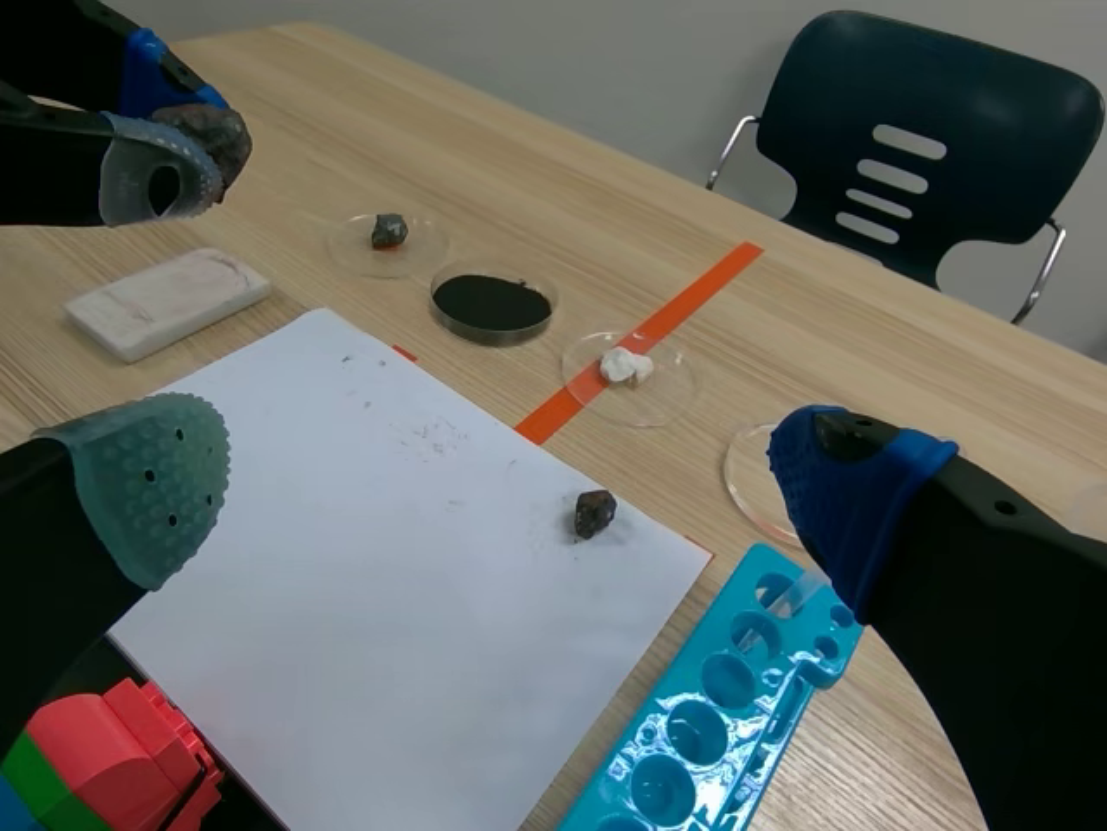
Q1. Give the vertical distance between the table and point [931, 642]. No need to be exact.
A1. 9 inches

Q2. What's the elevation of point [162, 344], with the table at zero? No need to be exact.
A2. 0 inches

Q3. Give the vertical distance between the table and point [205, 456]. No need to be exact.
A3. 8 inches

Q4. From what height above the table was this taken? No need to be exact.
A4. 11 inches

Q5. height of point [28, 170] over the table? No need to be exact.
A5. 8 inches

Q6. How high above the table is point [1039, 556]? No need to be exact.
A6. 9 inches

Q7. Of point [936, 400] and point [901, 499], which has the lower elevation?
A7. point [936, 400]

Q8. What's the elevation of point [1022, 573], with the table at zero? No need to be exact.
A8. 9 inches

